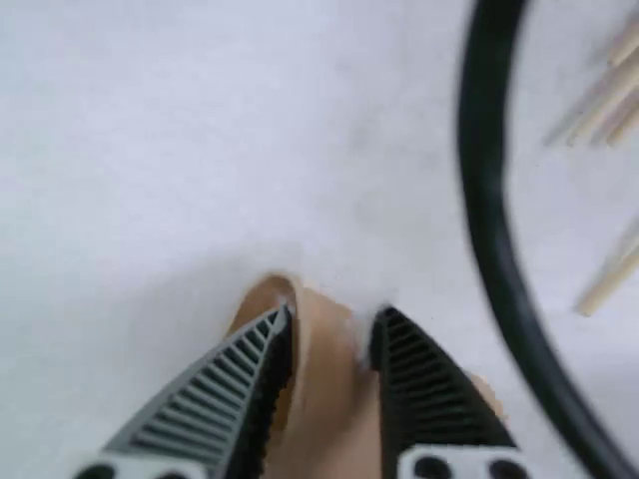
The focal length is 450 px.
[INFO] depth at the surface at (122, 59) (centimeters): 11.9
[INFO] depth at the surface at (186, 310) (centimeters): 15.3
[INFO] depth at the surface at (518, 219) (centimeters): 15.8
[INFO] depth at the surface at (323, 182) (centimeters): 14.2
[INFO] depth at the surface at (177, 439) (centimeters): 8.3
